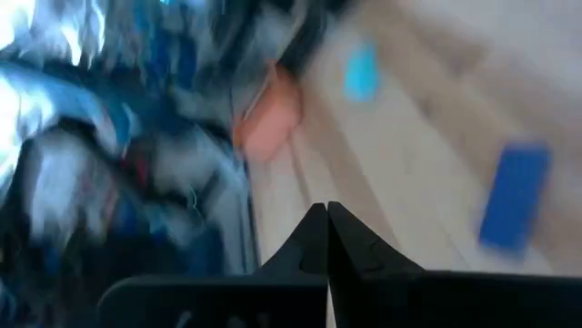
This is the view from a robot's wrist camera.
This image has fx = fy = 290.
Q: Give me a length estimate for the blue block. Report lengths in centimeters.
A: Around 7.3 cm.
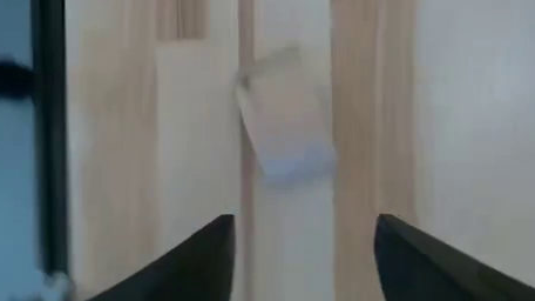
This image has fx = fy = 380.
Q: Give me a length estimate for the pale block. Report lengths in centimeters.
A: Around 6.2 cm.
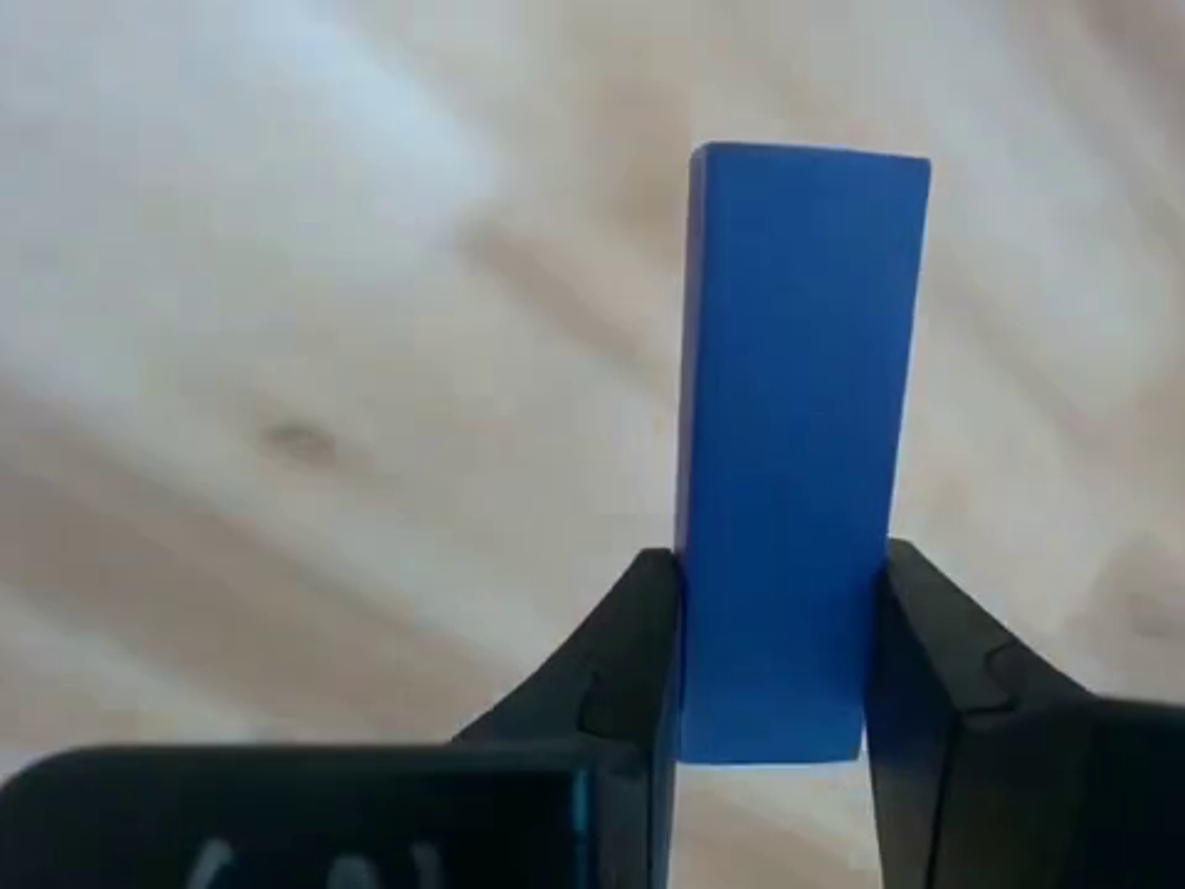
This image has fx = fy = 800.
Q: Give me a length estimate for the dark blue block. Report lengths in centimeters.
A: Around 7.1 cm.
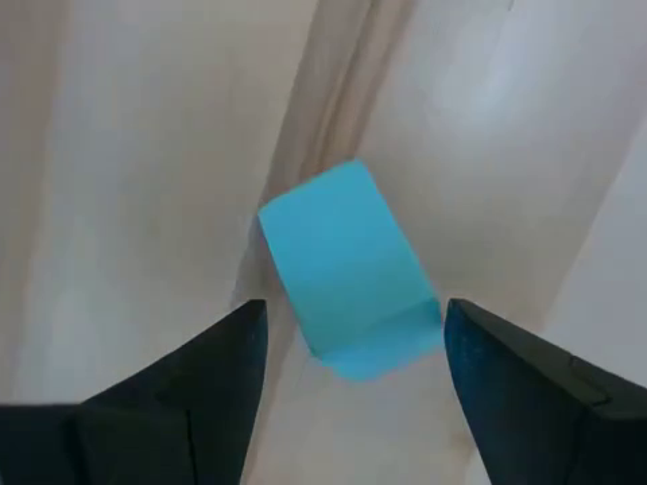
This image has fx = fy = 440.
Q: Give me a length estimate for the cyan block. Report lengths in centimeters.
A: Around 5.0 cm.
